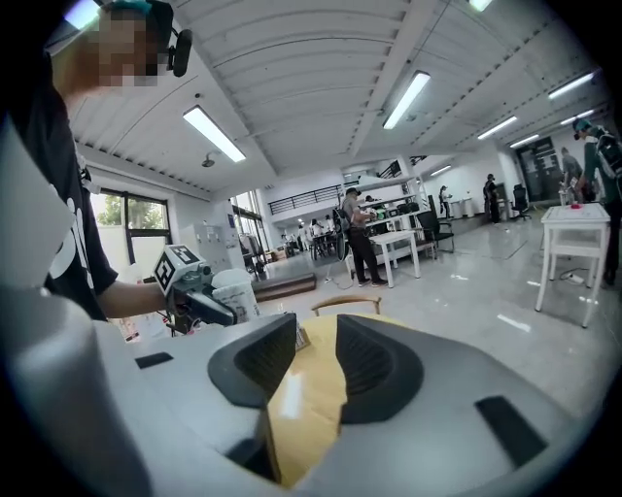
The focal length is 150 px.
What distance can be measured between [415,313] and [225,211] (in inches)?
203.81

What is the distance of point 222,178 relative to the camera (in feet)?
9.651

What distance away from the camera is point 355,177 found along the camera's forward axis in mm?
4811

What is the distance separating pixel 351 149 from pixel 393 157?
122.8 cm

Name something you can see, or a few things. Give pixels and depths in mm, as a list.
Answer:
- container (235,290): 209 mm

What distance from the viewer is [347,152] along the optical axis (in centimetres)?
333.9

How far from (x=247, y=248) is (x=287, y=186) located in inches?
98.37

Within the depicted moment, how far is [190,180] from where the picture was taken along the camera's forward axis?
246.5cm

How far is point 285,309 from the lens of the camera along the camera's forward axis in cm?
241.8

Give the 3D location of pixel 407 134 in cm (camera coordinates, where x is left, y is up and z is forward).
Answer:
(-224.7, 267.7, 273.5)

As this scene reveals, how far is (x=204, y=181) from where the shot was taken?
2.738 meters

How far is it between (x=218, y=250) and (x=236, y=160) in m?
1.914

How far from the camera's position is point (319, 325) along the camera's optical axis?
21.17 inches

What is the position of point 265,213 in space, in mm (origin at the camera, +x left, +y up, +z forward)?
(1668, 1032, 4714)

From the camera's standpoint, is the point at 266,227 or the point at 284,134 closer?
the point at 284,134

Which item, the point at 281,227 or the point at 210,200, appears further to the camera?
the point at 281,227

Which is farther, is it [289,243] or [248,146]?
[289,243]

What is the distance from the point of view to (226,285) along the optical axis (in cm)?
21.6
